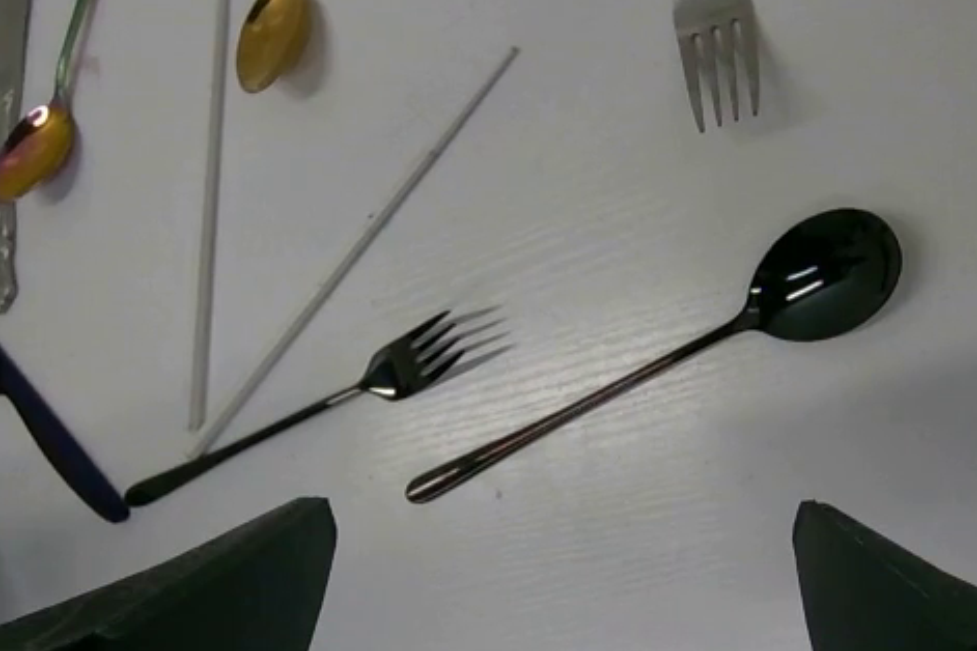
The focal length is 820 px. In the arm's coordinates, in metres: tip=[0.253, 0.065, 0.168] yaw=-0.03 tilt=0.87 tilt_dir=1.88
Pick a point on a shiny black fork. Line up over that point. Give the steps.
Shiny black fork: pixel (397, 370)
Where the gripper would land: (735, 443)
Offset right in the picture ≈ -0.138 m
Offset up in the picture ≈ 0.026 m
Picture right, in the arm's axes = (cos(yaw), sin(yaw)) = (cos(-0.03), sin(-0.03)) = (1.000, -0.030)
Picture up, in the arm's axes = (-sin(yaw), cos(yaw)) = (0.030, 1.000)
Move = offset right × picture right + offset up × picture up = -0.138 × (1.000, -0.030) + 0.026 × (0.030, 1.000) = (-0.137, 0.030) m
Goal = tip + move = (0.253, 0.065) + (-0.137, 0.030) = (0.116, 0.095) m
Length of the move = √((-0.137)² + 0.030²) = 0.140 m
Lined up to begin with (within 0.02 m)? 0.140 ≥ 0.02, so no
